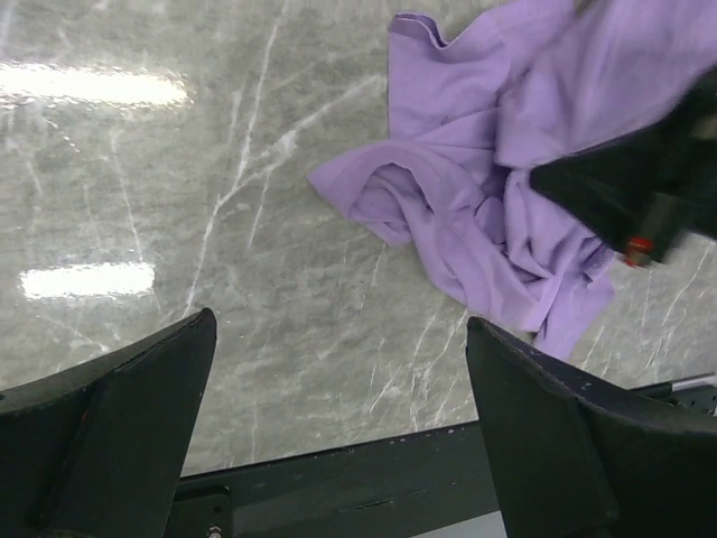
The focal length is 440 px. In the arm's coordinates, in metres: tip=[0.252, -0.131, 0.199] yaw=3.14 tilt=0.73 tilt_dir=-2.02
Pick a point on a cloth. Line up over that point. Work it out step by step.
Cloth: at (539, 83)
Spot straight below the gripper: (257, 238)
Offset right in the picture ≈ 0.217 m
Offset up in the picture ≈ 0.117 m
Picture right, in the arm's axes = (cos(yaw), sin(yaw)) = (cos(3.14), sin(3.14)) = (-1.000, 0.002)
Picture up, in the arm's axes = (-sin(yaw), cos(yaw)) = (-0.002, -1.000)
Move = offset right · picture right + offset up · picture up = 0.217 · (-1.000, 0.002) + 0.117 · (-0.002, -1.000) = (-0.217, -0.117) m
New position = tip + move = (0.252, -0.131) + (-0.217, -0.117) = (0.035, -0.248) m
Length of the move = √((-0.217)² + (-0.117)²) = 0.247 m
Already lined up (within 0.02 m)? 0.247 ≥ 0.02, so no
